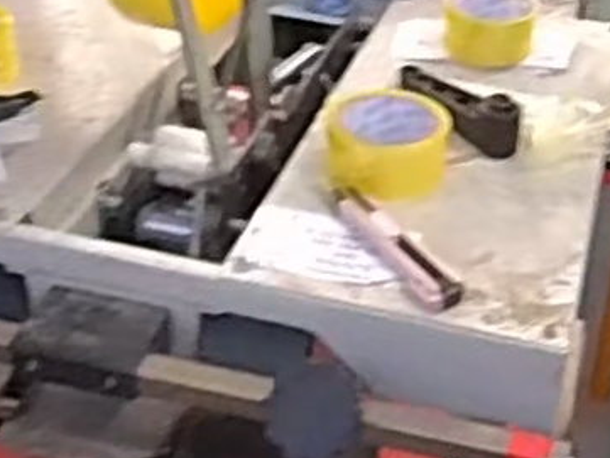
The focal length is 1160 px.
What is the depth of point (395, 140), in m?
0.953
